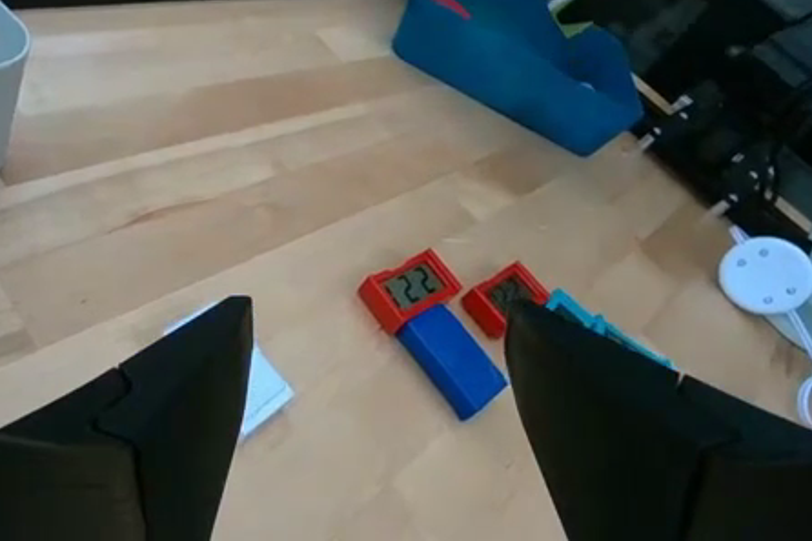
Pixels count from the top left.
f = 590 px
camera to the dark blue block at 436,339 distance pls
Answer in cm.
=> About 34.6 cm.
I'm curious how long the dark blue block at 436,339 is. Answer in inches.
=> About 2.4 in.
